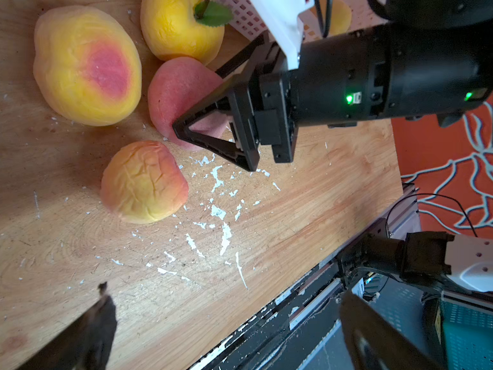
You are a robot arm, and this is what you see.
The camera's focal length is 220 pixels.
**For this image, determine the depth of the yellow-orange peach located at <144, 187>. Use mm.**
167 mm.

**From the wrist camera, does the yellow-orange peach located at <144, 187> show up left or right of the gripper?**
Left.

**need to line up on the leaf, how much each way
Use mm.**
Left by 2 mm / up by 128 mm.

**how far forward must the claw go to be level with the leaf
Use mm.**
174 mm.

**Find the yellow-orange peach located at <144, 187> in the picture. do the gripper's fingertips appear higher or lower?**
Lower.

